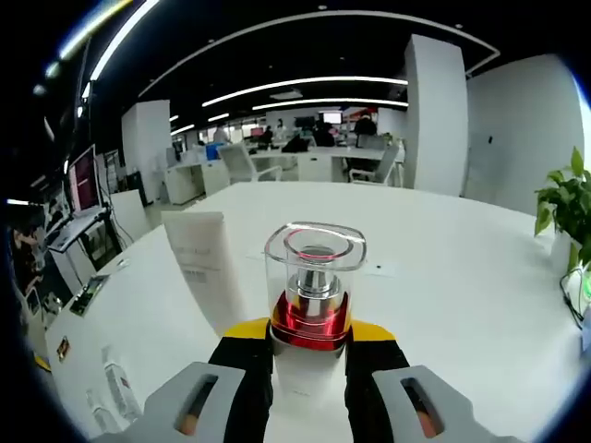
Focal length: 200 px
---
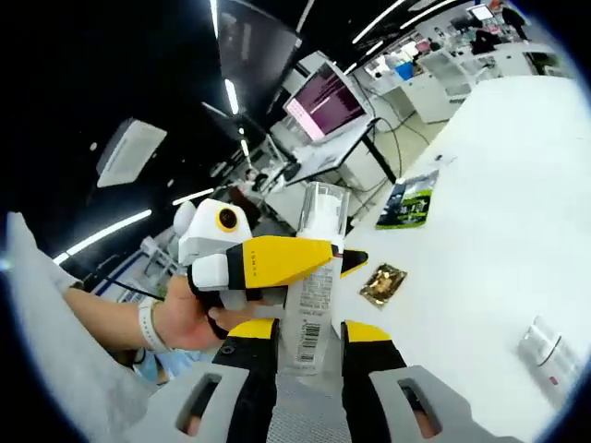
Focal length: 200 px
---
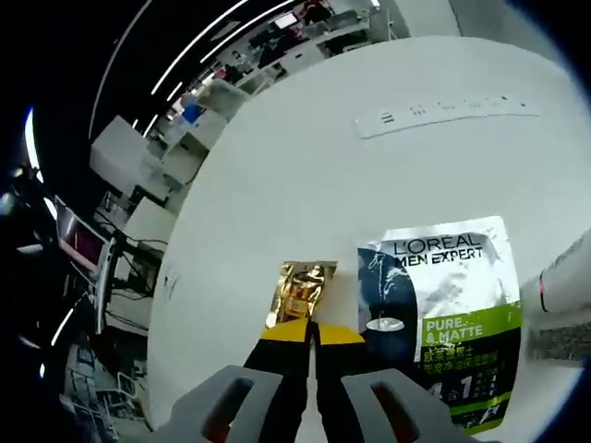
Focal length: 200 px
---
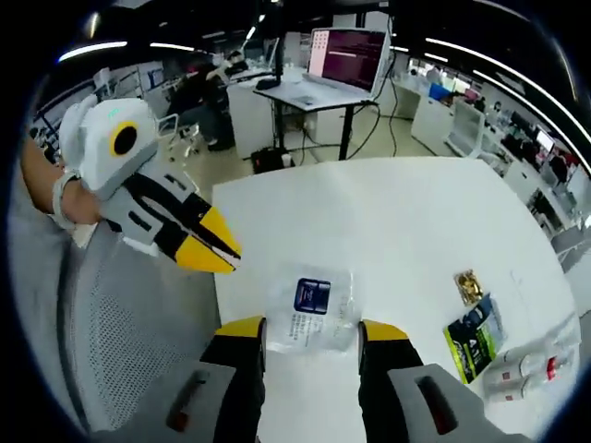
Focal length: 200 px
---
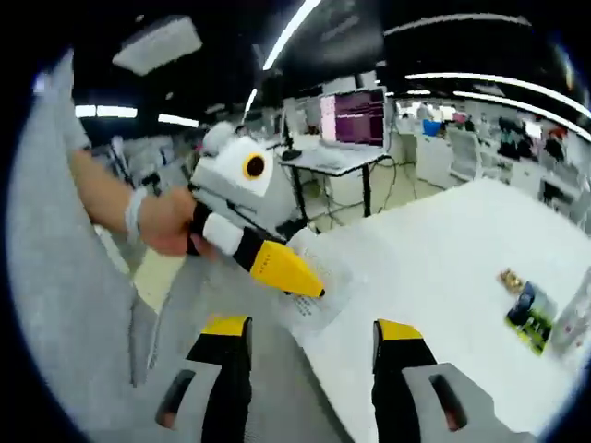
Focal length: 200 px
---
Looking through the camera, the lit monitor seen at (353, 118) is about 61.4 cm away.
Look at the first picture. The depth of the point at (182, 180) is 297.0 cm.
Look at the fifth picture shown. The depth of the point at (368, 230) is 46.8 cm.
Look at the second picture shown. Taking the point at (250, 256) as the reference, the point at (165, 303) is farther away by 5.3 cm.
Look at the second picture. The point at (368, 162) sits 178.8 cm from the camera.
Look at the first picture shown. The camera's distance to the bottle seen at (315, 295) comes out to 7.8 cm.
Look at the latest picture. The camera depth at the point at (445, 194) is 58.2 cm.
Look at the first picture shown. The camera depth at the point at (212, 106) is 449.4 cm.
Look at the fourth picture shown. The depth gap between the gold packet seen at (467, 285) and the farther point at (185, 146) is 166.1 cm.
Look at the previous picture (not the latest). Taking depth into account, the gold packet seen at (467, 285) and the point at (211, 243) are 39.1 cm apart.
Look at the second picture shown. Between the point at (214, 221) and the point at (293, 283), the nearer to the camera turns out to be the point at (293, 283).
